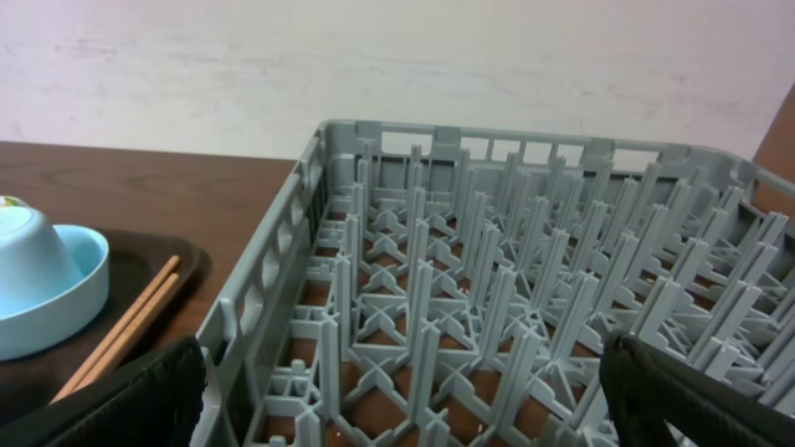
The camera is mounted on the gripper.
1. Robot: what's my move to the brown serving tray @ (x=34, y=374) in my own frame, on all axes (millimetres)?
244 mm left, 135 mm down, 129 mm forward
